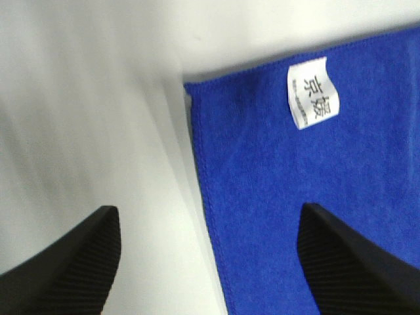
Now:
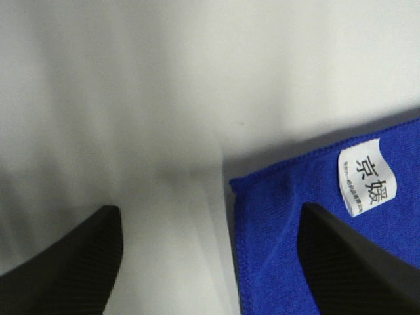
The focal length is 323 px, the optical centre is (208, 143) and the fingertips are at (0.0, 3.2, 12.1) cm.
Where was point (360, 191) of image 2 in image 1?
[306, 106]
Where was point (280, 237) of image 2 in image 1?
[236, 147]
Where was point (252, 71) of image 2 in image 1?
out of view
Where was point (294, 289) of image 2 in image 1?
[251, 197]
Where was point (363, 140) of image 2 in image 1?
[310, 58]
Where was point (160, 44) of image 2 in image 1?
out of view
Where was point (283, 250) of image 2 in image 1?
[239, 160]
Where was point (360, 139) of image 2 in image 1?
[306, 57]
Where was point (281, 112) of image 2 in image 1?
[236, 29]
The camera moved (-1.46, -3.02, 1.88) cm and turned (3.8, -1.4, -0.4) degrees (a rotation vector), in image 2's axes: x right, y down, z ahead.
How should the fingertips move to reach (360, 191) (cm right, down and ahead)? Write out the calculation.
In image 1: (306, 106)
Lens distortion: small
Without the rotation = (306, 106) rotated by (-3.8, 1.4, 0.4) degrees = (314, 128)
Disparity in y = 128 - 191 = -63 px
Pixels from centre = 128 - 143 = -15 px
Depth = (focal length * move down - pixels from centre * move ahead) / disparity = (323 * (-3.02) - (-15) * 1.88) / (-63) = (-975.46 - (-28.2)) / (-63) = -947.26 / (-63) = 15.0 cm
Right of the camera = (x - centre x) * depth / focal length = (360 - 208) * 15.0 / 323 = 7.1 cm
Down from the camera = (y - centre y) * depth / focal length = (191 - 143) * 15.0 / 323 = 2.2 cm
Offset = (right, down, depth) - fingertips = (7.1, 2.2, 15.0) - (0.0, 3.2, 12.1) = (7.1, -1.0, 2.9) cm
Would closing now pinch that exact spot? no
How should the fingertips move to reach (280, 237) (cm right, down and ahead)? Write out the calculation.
In image 1: (236, 147)
Lens distortion: small
Without the rotation = (236, 147) rotated by (-3.8, 1.4, 0.4) degrees = (244, 169)
Disparity in y = 169 - 237 = -68 px
Pixels from centre = 169 - 143 = 26 px
Depth = (focal length * move down - pixels from centre * move ahead) / disparity = (323 * (-3.02) - 26 * 1.88) / (-68) = (-975.46 - 48.88) / (-68) = -1024.34 / (-68) = 15.1 cm
Right of the camera = (x - centre x) * depth / focal length = (280 - 208) * 15.1 / 323 = 3.4 cm
Down from the camera = (y - centre y) * depth / focal length = (237 - 143) * 15.1 / 323 = 4.4 cm
Offset = (right, down, depth) - fingertips = (3.4, 4.4, 15.1) - (0.0, 3.2, 12.1) = (3.4, 1.2, 3.0) cm
Would closing now pinch that exact spot? no
